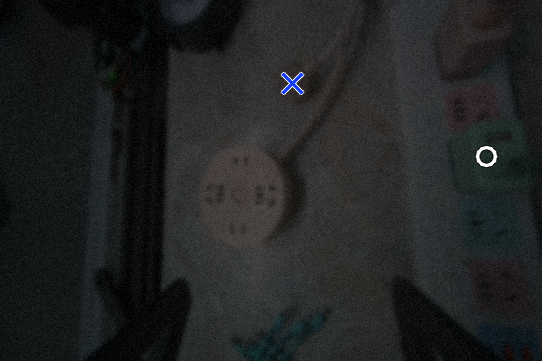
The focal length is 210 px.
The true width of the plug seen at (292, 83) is 3.6 cm.
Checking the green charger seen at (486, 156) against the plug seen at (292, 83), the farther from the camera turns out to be the plug.
